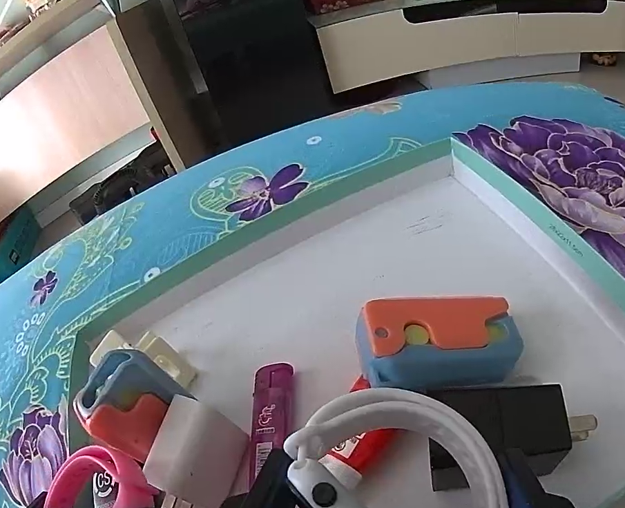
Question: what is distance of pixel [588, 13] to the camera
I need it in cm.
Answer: Around 110.0 cm

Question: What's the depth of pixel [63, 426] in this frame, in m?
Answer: Around 0.247 m

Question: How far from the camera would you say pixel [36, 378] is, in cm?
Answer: Around 28.8 cm

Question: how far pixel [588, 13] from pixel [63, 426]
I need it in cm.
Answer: Around 171.8 cm

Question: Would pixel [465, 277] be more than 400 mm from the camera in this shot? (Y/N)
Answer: N

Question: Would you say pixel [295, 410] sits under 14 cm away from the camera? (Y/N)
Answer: N

